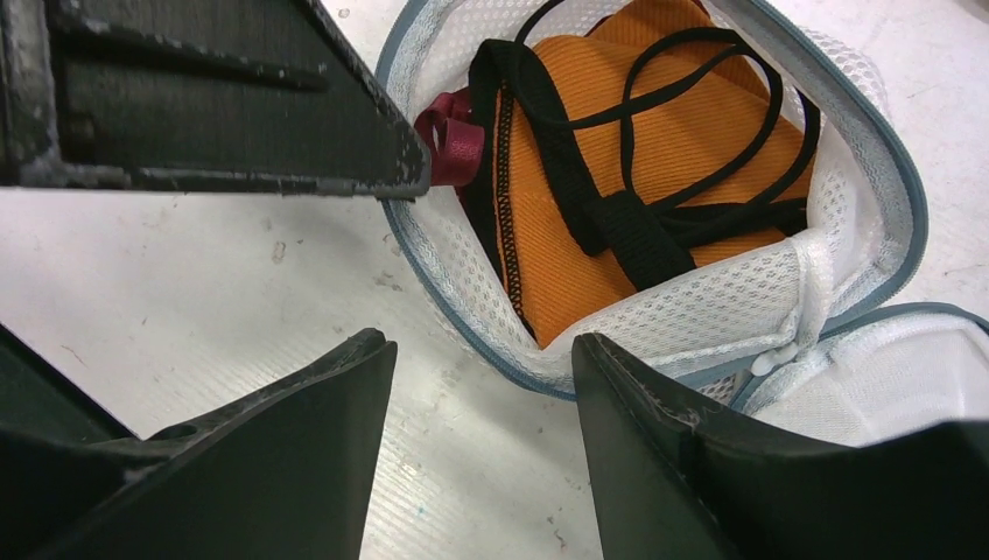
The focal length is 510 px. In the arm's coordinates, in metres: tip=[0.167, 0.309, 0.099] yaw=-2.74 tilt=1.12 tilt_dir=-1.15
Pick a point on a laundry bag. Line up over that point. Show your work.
Laundry bag: at (736, 317)
Going straight down, the gripper lands at: (482, 347)
Gap right in the image: about 0.081 m
Gap up in the image: about 0.008 m
Image right, in the arm's axes = (cos(yaw), sin(yaw)) = (cos(-2.74), sin(-2.74)) = (-0.920, -0.391)
Image up, in the arm's axes = (-sin(yaw), cos(yaw)) = (0.391, -0.920)
Move = gap right * image right + gap up * image up = 0.081 * (-0.920, -0.391) + 0.008 * (0.391, -0.920) = (-0.071, -0.039) m
New position = tip + move = (0.167, 0.309) + (-0.071, -0.039) = (0.096, 0.270) m
Length of the move = sqrt((-0.071)^2 + (-0.039)^2) = 0.081 m
Already lined up (within 0.02 m)? 0.081 >= 0.02, so no
